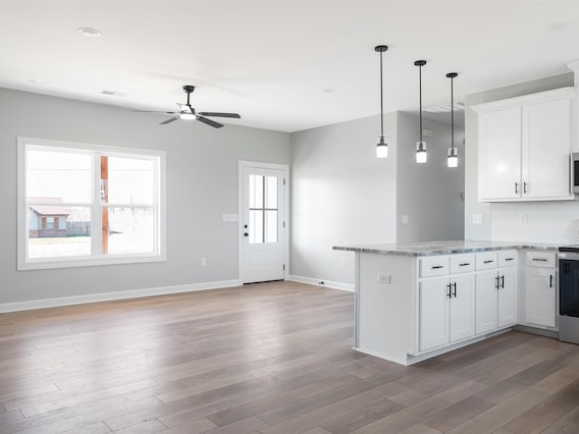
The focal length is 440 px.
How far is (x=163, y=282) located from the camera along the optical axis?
6.58m

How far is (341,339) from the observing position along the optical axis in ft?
13.7

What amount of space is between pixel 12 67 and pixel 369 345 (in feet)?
14.6

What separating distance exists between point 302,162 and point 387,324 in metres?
4.73

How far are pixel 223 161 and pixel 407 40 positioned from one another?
4035 millimetres

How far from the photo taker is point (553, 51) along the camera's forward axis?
13.4 ft

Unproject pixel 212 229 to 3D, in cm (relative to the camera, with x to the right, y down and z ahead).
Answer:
(-124, 20, 712)

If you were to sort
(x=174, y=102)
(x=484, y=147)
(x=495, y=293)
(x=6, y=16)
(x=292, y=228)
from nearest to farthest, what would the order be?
(x=6, y=16) < (x=495, y=293) < (x=484, y=147) < (x=174, y=102) < (x=292, y=228)

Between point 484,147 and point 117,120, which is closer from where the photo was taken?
point 484,147

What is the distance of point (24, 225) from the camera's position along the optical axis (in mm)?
5399

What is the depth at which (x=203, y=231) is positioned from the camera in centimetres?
701

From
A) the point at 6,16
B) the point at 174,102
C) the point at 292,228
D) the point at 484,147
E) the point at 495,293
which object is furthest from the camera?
the point at 292,228

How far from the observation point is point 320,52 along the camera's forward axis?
13.6ft

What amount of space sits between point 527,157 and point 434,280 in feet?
6.79

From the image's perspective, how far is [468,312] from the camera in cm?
391

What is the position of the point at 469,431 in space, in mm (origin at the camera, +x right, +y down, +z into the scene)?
(962, 1149, 2406)

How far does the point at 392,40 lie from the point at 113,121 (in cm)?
404

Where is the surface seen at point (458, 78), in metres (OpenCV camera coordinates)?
(1.85, -1.51, 4.92)

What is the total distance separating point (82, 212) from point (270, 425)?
4.59m

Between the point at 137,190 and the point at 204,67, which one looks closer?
the point at 204,67

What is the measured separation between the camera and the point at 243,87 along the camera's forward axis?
207 inches

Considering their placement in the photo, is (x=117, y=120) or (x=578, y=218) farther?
(x=117, y=120)

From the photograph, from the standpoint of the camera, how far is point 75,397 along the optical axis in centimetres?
279
